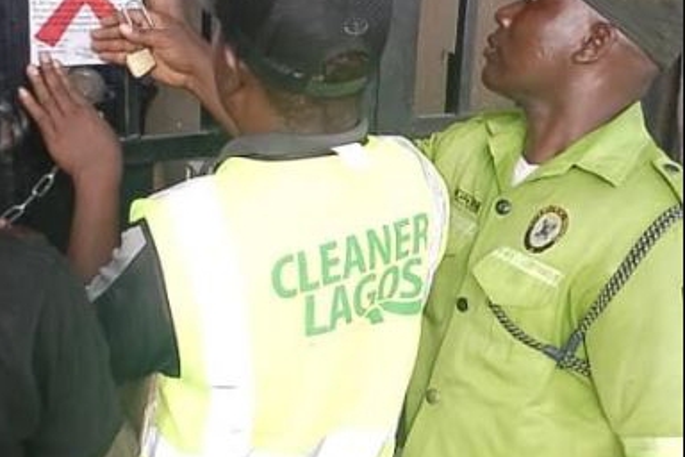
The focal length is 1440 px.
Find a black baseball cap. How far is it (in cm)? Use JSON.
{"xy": [297, 8], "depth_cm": 177.4}
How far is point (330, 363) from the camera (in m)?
1.87
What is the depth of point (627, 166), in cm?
198.1
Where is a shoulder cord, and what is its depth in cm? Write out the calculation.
Position in the image: (598, 302)
Opposite edges: (539, 352), (680, 215)
Apparent size = √((680 − 539)² + (352 − 215)²) = 197 px
Real size ≈ 25.9 cm
Distance from the camera = focal length × real size ÷ apparent size = 1440 × 25.9 ÷ 197 = 189.3 cm
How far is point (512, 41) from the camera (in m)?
2.04
